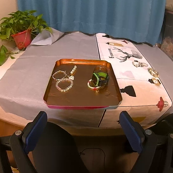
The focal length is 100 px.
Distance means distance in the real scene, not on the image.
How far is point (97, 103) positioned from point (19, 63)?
1.586 feet

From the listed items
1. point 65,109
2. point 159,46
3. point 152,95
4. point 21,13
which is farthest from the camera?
point 159,46

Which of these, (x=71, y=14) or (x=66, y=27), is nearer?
(x=71, y=14)

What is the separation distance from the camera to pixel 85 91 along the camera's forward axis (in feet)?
1.114

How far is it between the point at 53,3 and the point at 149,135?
875mm

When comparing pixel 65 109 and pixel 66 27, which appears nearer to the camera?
pixel 65 109

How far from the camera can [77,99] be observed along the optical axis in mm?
314

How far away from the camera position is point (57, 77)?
382mm

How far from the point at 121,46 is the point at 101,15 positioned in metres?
0.323

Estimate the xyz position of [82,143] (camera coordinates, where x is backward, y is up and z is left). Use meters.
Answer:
(-0.659, -0.439, 0.025)

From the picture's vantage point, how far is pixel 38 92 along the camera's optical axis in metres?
0.326

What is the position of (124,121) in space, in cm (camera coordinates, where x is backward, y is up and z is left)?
(-9.7, -3.9, -4.2)

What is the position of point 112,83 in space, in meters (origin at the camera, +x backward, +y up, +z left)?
(-0.370, 0.012, -0.100)

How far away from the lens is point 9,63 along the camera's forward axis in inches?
18.29

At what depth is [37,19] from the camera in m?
0.462

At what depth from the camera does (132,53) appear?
57.5cm

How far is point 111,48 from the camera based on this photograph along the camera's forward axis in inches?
23.38

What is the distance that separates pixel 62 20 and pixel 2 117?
38.13 inches

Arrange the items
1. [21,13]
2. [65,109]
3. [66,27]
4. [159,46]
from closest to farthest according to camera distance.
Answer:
1. [65,109]
2. [21,13]
3. [66,27]
4. [159,46]

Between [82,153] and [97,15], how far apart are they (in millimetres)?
1064

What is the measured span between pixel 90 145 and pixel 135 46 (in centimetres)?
86.3

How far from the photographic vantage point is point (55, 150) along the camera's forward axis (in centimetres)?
20.4

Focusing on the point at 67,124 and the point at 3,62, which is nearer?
the point at 67,124
